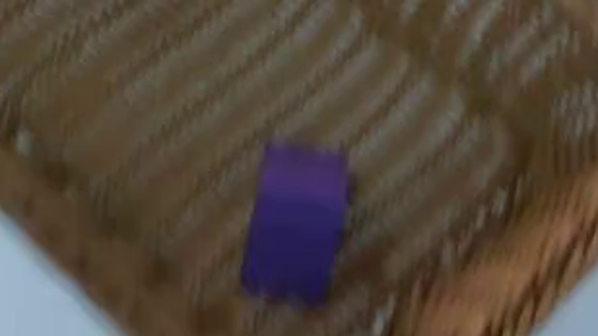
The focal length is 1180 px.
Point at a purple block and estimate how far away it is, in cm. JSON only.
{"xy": [299, 218], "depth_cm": 46.5}
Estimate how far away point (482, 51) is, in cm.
51.5
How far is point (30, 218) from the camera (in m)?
0.393
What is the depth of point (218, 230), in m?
0.502
